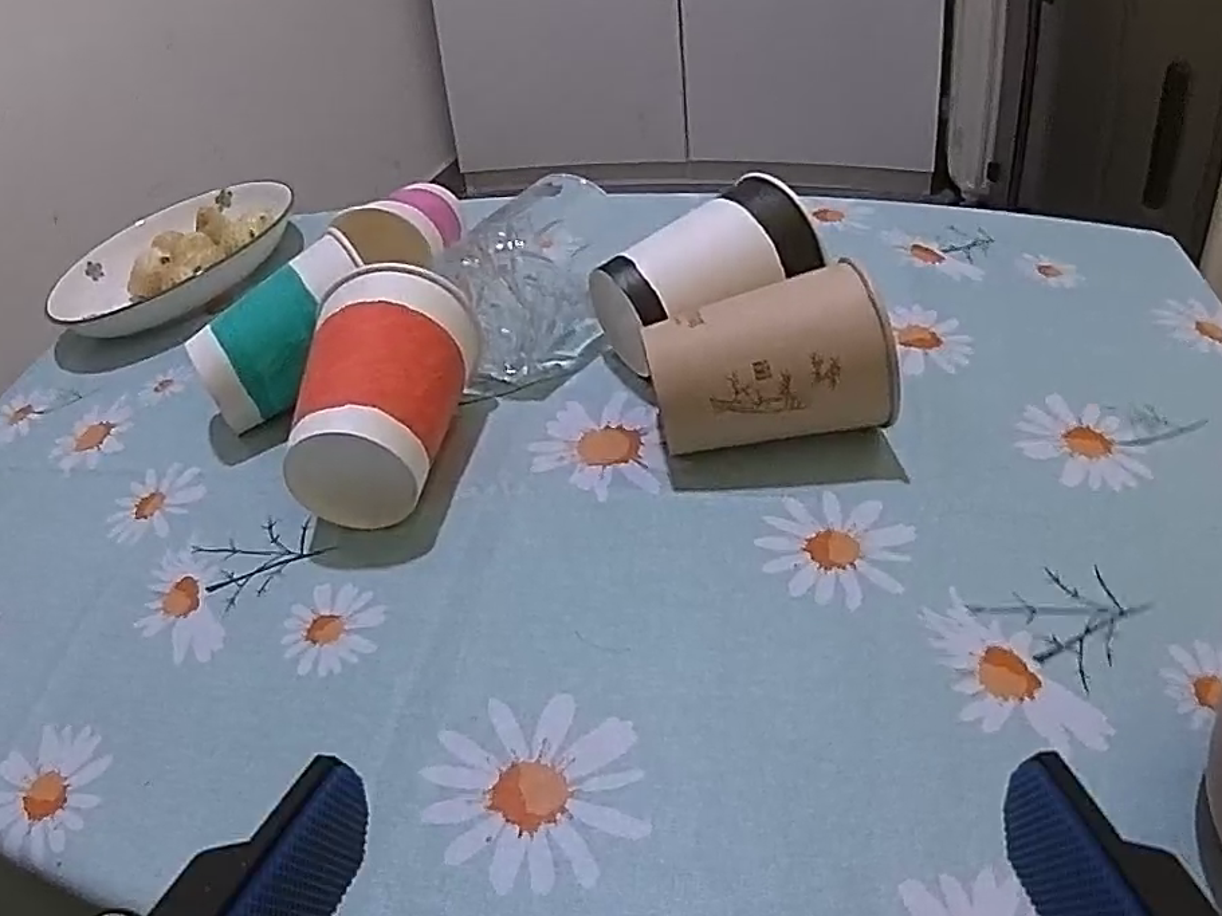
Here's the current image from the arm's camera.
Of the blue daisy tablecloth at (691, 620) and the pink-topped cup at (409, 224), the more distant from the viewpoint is the pink-topped cup.
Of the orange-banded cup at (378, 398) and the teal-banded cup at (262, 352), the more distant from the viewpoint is the teal-banded cup.
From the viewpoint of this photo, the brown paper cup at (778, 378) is 29 cm away.
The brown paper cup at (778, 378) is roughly 6 cm across.
